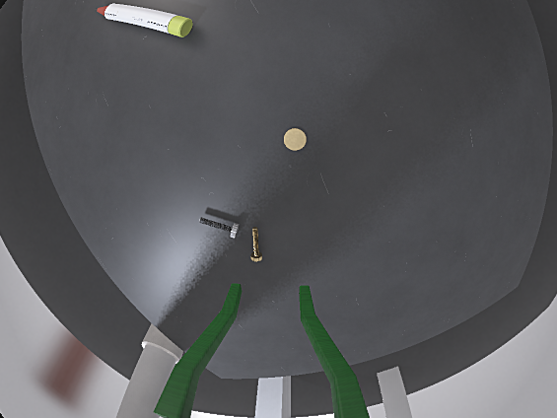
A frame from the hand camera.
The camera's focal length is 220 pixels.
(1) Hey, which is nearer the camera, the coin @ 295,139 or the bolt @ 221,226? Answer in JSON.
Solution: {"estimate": "coin"}
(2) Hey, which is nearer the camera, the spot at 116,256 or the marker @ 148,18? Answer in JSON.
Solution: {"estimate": "marker @ 148,18"}
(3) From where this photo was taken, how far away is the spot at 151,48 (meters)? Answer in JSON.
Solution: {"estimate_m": 0.136}
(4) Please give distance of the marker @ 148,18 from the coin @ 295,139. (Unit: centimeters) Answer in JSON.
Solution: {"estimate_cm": 17.4}
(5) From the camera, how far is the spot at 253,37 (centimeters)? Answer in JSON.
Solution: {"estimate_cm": 13.5}
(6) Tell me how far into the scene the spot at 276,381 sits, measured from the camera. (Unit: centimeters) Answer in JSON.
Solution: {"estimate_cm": 124.3}
